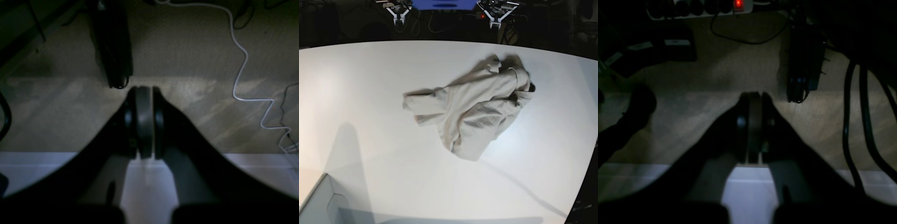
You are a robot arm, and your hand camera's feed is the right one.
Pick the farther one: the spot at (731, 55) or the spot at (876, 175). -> The spot at (876, 175)
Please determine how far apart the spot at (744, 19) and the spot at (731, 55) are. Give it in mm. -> 135 mm
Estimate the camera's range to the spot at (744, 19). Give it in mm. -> 580 mm
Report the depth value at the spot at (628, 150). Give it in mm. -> 1070 mm
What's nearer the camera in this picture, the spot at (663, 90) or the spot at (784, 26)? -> The spot at (784, 26)
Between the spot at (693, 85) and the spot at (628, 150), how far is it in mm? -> 701 mm
